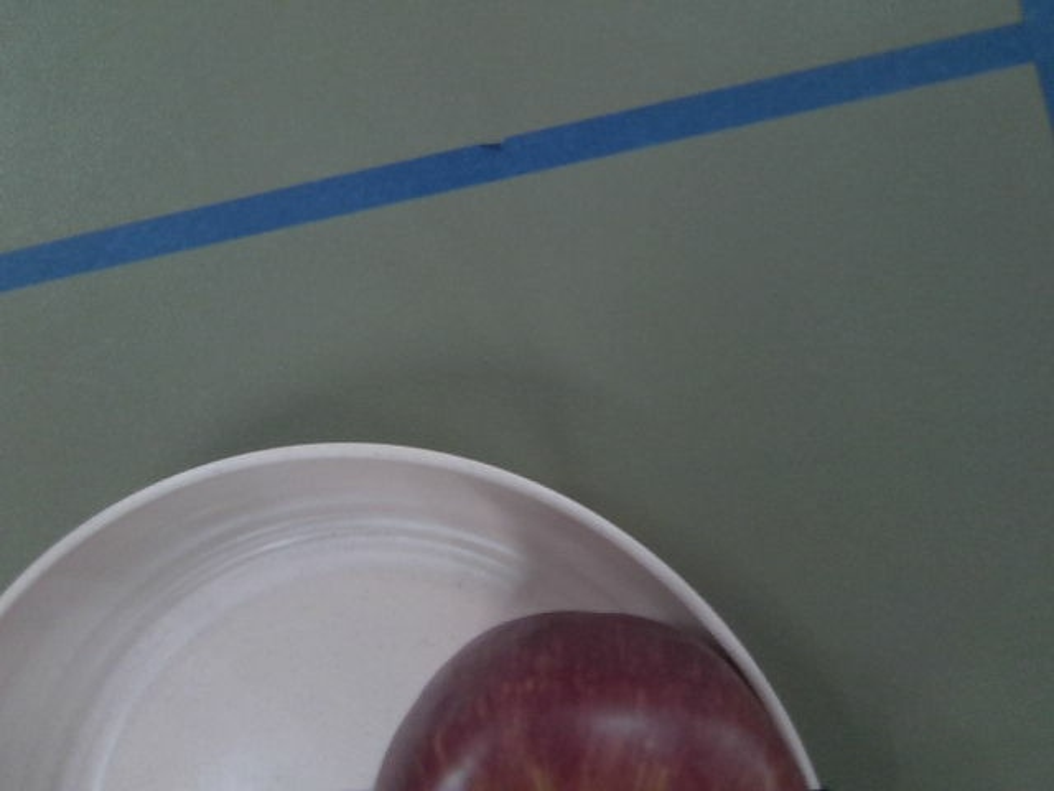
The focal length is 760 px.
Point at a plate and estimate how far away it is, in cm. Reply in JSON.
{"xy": [236, 633], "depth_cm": 18.5}
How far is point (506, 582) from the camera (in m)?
0.179
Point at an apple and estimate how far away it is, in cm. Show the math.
Location: (496, 737)
Endpoints: (417, 701), (760, 701)
Size in pixels = 760 - 417 = 343 px
Physical size ≈ 6.8 cm
Depth = focal length · physical size / size in pixels = 760 · 6.8 / 343 = 15.1 cm
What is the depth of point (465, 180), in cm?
19.5
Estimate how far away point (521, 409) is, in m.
0.192
